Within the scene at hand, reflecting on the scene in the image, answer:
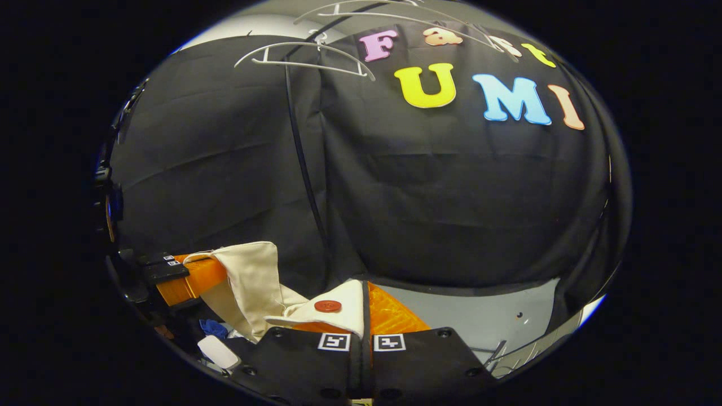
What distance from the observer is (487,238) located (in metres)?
0.694

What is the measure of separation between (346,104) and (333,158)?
1.171ft

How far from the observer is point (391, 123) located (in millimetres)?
763

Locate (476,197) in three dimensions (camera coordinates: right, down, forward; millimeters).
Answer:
(495, -50, 672)

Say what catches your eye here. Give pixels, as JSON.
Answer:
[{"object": "garment", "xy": [254, 282]}, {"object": "red button", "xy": [328, 306]}]

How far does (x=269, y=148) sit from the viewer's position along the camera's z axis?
29.12 inches

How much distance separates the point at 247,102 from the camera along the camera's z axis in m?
0.603

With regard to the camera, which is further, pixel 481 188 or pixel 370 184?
pixel 370 184

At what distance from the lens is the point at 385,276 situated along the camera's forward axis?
3.406 feet

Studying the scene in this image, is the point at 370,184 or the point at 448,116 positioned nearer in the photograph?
the point at 448,116

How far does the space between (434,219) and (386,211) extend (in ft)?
0.782

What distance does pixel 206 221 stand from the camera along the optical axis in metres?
0.568

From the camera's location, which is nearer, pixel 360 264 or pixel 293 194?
pixel 293 194

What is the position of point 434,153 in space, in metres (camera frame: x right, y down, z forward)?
(0.313, -0.267, 0.712)

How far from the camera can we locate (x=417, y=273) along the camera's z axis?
926mm

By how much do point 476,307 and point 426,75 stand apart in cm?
136.6

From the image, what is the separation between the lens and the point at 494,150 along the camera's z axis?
1.897ft

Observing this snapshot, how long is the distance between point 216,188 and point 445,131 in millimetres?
1027
